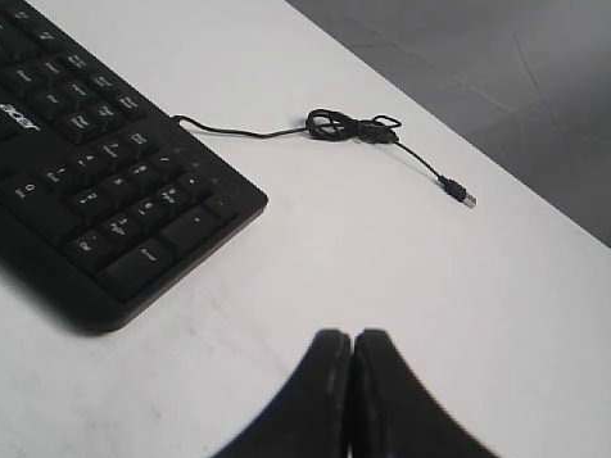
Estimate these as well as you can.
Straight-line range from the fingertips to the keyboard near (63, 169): 0.227 metres.
